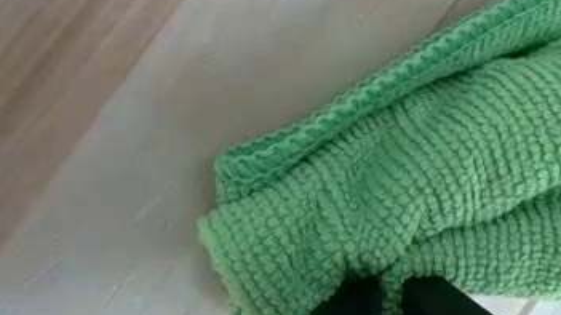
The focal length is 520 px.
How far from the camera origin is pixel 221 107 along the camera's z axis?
0.081 meters

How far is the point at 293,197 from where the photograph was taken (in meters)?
0.093

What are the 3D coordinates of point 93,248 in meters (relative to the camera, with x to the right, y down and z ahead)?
(-0.027, 0.013, 0.078)

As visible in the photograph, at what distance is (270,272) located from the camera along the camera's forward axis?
0.300ft

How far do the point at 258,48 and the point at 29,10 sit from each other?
3.0 cm

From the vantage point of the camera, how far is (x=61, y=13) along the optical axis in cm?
6.5

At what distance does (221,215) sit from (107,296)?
0.022m

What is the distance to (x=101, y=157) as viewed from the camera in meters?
0.074

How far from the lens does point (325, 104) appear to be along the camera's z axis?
0.092 meters

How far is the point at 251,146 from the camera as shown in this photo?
8.7 cm

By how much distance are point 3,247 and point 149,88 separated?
2.8 cm

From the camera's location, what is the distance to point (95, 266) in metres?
0.079

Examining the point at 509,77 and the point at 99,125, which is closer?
the point at 99,125

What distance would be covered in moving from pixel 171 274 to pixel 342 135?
39mm

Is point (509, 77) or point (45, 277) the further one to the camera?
point (509, 77)

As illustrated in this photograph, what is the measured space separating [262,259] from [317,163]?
0.065 ft

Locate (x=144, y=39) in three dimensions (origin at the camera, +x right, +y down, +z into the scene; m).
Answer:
(-0.017, -0.015, 0.071)

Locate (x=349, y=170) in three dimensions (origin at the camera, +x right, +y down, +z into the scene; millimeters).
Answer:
(13, 2, 95)

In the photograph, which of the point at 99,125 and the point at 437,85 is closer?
the point at 99,125

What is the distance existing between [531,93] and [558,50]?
1.5cm

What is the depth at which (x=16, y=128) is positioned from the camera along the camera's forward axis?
67 mm
